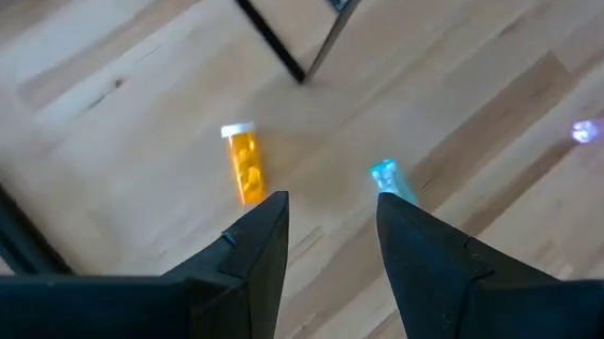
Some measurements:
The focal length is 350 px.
Input: Suppose I flip the picture like a mirror. Where does the orange bottle at column 243, row 163 land relative to the green bottle at column 388, row 179: left or right?
Output: right
Input: Sliding the orange bottle at column 243, row 163 away from the green bottle at column 388, row 179? Push it left or right, as the camera sees it?
Output: left
